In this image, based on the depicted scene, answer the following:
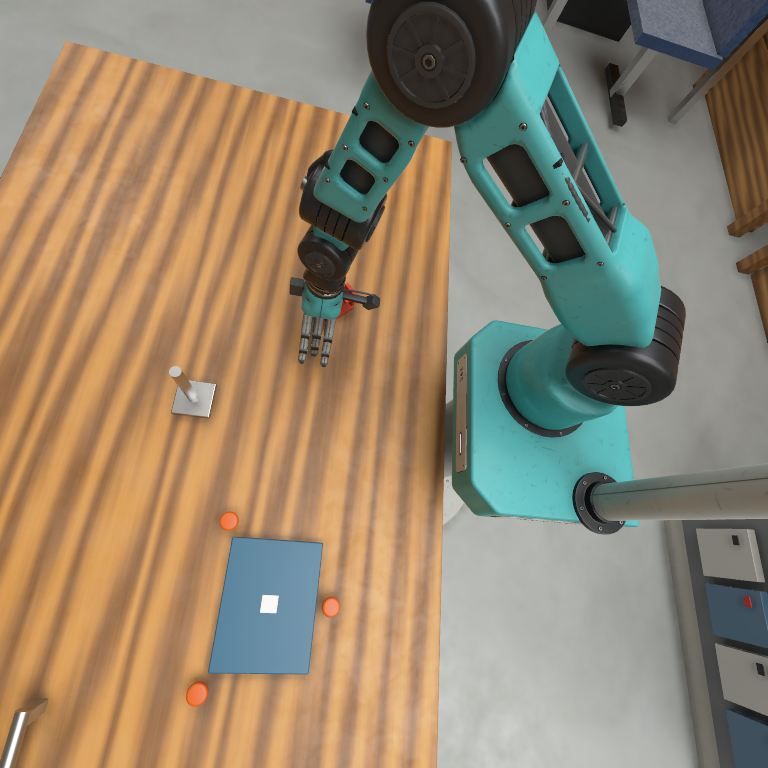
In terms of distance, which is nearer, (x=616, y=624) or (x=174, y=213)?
(x=174, y=213)

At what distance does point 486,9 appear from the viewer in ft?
0.81

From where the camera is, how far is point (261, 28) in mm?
2023

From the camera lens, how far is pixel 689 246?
7.289ft

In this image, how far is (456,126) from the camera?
12.73 inches

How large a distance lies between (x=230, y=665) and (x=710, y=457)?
2045 mm

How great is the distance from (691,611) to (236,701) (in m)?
1.65

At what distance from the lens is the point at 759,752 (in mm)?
1210

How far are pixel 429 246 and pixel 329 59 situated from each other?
1.76 metres

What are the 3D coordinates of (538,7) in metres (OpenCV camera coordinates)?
(0.953, -2.321, 2.598)

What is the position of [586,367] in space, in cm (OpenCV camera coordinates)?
(23.6, -1.9, 49.1)

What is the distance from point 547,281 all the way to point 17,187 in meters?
0.92

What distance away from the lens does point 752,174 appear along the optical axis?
7.620 ft

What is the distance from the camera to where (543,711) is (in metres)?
1.36

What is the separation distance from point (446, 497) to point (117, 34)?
2.38 meters

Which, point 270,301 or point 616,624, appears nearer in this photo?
point 270,301

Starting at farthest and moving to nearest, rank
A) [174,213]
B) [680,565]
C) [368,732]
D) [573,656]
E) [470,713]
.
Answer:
[680,565], [573,656], [470,713], [174,213], [368,732]

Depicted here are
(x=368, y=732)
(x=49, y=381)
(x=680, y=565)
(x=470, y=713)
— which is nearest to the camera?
(x=368, y=732)

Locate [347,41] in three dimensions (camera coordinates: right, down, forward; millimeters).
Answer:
(-184, -1729, 2128)

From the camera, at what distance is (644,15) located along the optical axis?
195.9 cm

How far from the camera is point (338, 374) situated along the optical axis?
2.555 feet

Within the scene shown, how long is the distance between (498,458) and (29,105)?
2.18m

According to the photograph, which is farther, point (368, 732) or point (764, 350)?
point (764, 350)
